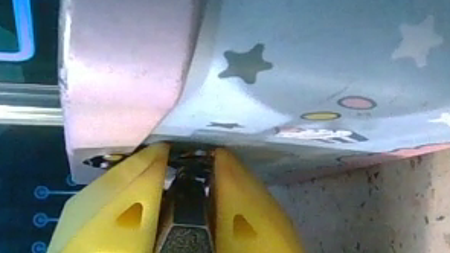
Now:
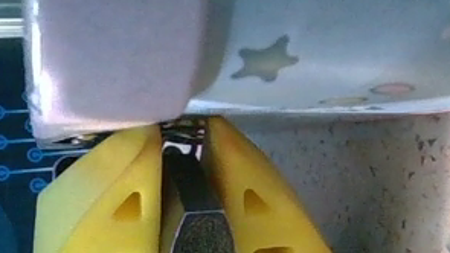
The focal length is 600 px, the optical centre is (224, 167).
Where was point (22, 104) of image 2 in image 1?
[65, 185]
